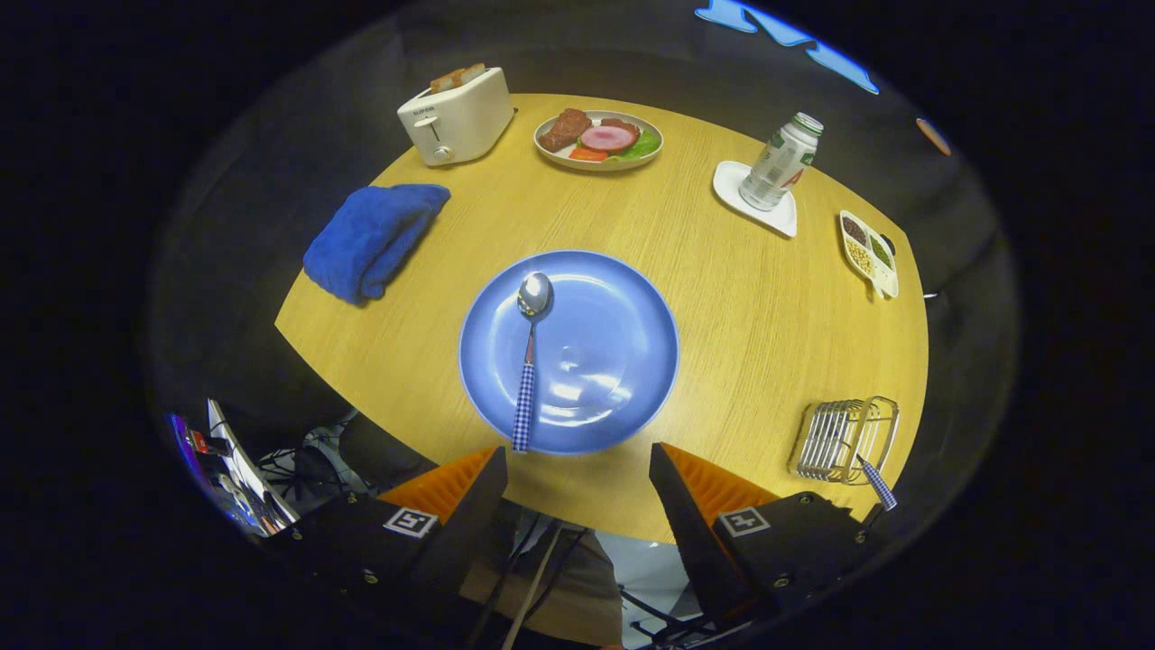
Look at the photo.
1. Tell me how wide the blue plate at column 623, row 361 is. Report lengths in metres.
0.211 m
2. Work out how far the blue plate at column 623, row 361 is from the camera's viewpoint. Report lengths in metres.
0.284 m
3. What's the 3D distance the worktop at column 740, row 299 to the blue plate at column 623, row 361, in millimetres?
162 mm
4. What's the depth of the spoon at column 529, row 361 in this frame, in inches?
11.0 in
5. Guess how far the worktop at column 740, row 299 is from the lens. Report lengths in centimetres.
30.5 cm
